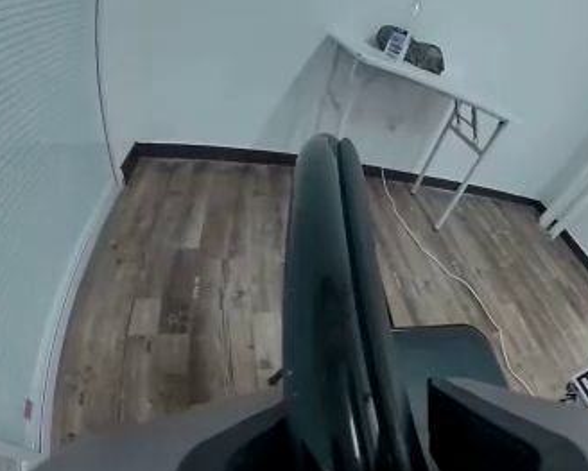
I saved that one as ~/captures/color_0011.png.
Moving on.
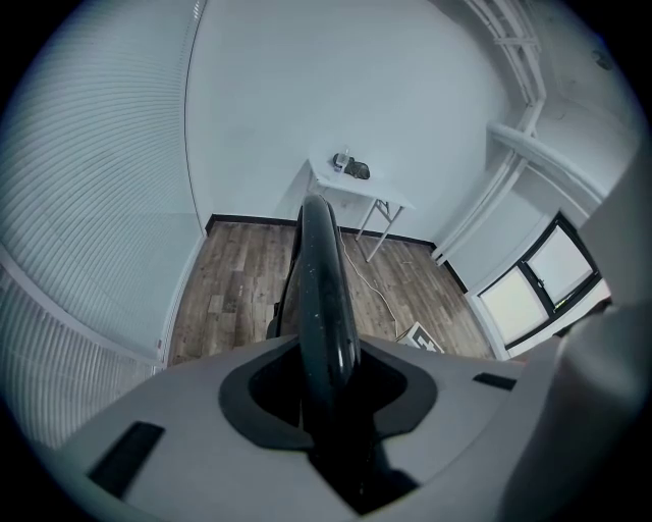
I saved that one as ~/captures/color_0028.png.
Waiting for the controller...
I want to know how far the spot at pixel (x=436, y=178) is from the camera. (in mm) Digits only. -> 1451
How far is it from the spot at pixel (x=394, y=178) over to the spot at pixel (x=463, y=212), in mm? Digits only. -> 1577
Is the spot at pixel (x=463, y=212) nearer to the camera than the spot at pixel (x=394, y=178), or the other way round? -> spot at pixel (x=394, y=178)
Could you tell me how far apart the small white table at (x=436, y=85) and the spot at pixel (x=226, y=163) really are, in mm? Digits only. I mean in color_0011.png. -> 1135
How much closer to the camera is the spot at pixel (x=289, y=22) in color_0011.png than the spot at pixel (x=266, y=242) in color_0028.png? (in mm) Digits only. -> 366
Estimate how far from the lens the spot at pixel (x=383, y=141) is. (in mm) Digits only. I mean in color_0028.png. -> 1124
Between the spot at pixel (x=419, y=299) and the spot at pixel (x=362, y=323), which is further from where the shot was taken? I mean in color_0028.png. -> spot at pixel (x=419, y=299)
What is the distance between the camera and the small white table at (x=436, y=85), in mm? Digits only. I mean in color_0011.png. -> 753
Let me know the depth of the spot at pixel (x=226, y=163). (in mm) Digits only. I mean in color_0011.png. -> 1529
